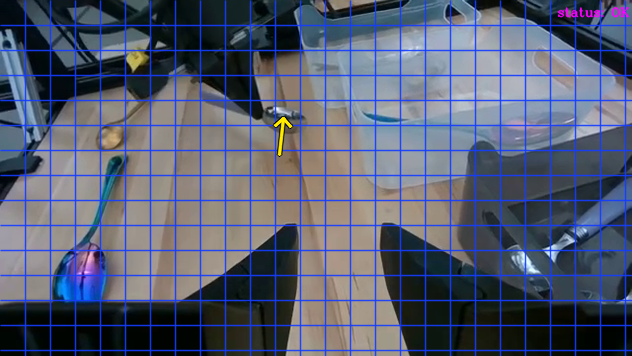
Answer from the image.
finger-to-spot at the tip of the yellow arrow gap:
254 mm.
